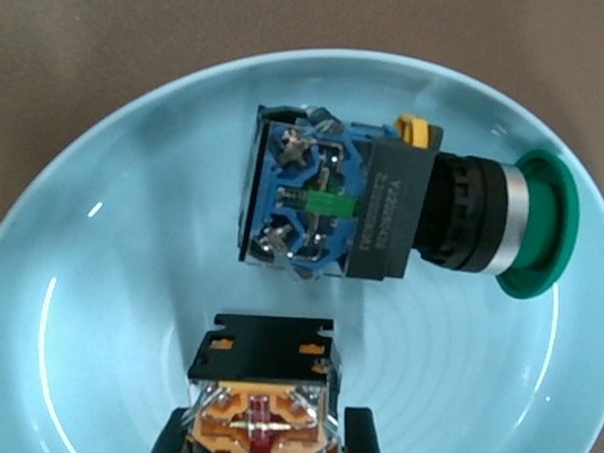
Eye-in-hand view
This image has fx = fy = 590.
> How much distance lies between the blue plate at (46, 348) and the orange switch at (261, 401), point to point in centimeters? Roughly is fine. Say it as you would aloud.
Seven centimetres.
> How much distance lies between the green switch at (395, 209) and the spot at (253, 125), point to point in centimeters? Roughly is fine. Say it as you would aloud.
Four centimetres.
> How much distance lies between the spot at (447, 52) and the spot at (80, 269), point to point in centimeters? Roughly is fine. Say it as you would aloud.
Eleven centimetres.
